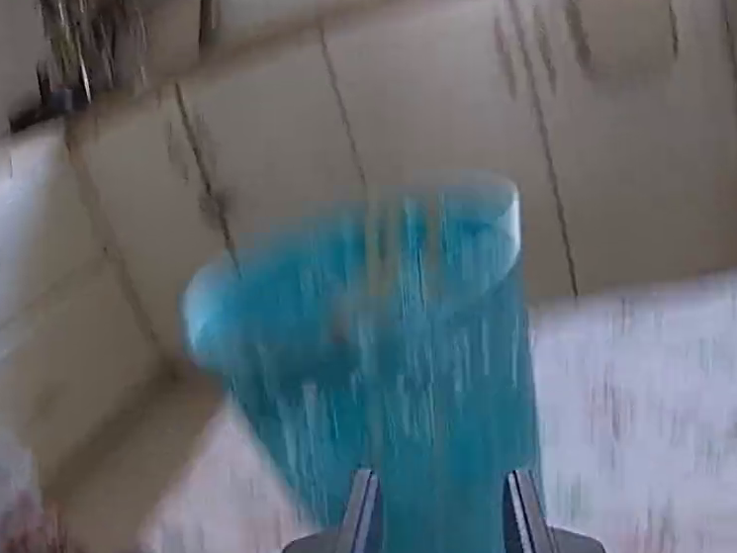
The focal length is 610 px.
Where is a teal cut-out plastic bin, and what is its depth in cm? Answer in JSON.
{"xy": [370, 336], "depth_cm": 17.9}
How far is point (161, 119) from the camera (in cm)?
119.3
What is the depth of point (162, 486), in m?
1.175
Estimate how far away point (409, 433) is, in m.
0.199
